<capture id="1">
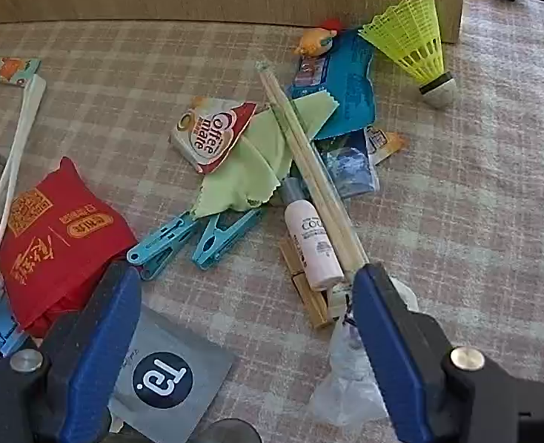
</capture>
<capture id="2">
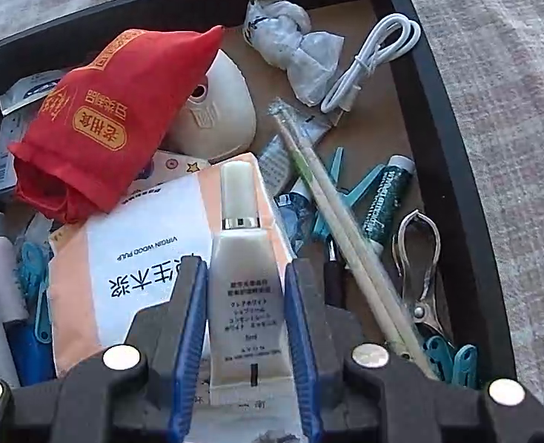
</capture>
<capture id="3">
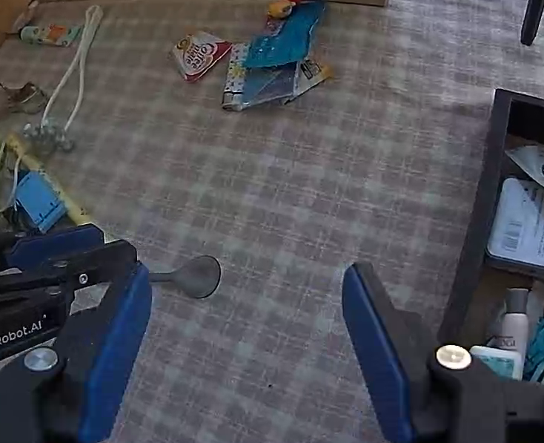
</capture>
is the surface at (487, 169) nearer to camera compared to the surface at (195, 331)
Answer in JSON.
{"estimate": true}
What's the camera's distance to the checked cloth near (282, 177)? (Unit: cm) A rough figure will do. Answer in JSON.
{"estimate_cm": 39}
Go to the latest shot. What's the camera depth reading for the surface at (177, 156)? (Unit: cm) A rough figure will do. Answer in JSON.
{"estimate_cm": 43}
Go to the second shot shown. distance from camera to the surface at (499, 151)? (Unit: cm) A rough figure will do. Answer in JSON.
{"estimate_cm": 25}
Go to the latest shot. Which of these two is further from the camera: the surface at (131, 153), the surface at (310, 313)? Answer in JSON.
{"estimate": "surface at (131, 153)"}
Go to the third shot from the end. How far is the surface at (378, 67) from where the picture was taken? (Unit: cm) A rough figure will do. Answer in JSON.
{"estimate_cm": 33}
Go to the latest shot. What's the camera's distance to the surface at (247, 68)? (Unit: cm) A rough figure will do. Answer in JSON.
{"estimate_cm": 43}
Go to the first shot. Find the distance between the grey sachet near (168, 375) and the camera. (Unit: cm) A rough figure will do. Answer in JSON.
{"estimate_cm": 27}
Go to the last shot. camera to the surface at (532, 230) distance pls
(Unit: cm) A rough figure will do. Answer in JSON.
{"estimate_cm": 29}
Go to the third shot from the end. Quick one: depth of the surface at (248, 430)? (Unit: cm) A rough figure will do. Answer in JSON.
{"estimate_cm": 25}
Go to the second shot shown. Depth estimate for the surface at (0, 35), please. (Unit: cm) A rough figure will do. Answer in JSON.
{"estimate_cm": 37}
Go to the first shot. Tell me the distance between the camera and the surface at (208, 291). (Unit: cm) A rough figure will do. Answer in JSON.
{"estimate_cm": 29}
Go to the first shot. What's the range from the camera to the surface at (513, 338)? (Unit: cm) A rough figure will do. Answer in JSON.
{"estimate_cm": 25}
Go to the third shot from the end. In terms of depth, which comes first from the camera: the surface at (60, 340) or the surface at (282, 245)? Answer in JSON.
{"estimate": "surface at (60, 340)"}
